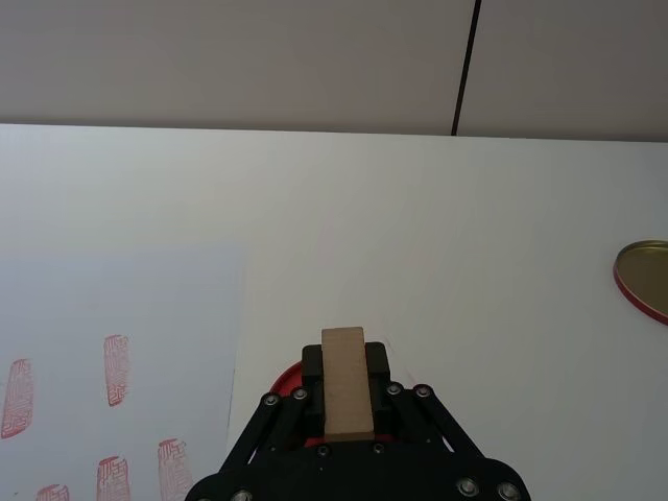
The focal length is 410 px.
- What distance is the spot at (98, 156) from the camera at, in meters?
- 0.350 meters
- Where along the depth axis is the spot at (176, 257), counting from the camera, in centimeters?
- 27.2 centimeters
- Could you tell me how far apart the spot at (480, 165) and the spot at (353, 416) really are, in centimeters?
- 24.7 centimeters
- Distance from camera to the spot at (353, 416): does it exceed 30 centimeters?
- no
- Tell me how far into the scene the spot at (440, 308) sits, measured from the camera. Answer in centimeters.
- 23.8 centimeters
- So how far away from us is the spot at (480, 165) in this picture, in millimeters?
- 327 millimeters
